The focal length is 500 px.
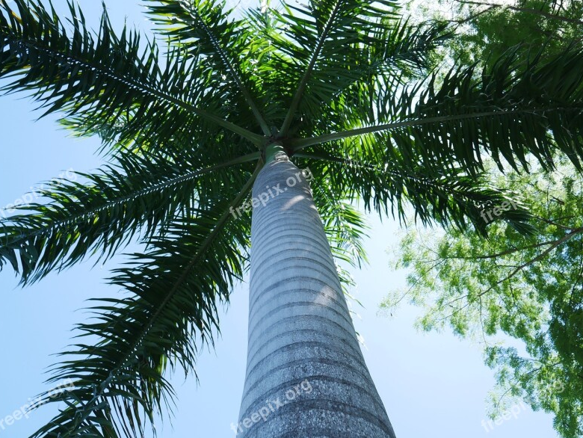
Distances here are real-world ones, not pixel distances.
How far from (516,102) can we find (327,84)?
1.96 metres

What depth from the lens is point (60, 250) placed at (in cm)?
509

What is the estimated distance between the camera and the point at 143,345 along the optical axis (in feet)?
14.5

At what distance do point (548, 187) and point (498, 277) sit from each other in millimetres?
1797

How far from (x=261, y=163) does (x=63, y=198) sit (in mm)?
2114

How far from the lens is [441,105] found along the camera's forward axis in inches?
174

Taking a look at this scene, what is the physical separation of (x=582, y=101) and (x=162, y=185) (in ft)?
13.3

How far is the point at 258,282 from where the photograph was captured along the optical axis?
9.34 feet

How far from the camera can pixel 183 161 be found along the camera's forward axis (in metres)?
5.61

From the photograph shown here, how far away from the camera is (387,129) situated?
5.01 m

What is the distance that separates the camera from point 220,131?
622 centimetres

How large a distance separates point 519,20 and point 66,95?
22.5 ft

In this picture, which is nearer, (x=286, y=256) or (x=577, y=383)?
(x=286, y=256)

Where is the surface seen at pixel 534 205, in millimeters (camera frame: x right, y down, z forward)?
(4250, -229, 8759)

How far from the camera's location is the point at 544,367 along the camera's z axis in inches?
342

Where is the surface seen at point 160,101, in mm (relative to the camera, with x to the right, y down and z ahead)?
(-1400, -1256, 5332)

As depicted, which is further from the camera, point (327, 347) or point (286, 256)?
point (286, 256)

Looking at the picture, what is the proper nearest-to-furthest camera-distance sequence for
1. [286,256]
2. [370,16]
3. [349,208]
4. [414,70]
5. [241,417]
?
1. [241,417]
2. [286,256]
3. [370,16]
4. [414,70]
5. [349,208]

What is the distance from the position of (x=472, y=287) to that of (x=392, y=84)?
226 inches

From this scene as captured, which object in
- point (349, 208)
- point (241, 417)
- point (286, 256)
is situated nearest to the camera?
point (241, 417)

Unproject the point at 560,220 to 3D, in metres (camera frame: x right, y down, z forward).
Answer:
(4.52, 0.03, 8.43)

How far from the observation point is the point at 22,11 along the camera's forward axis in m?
4.43
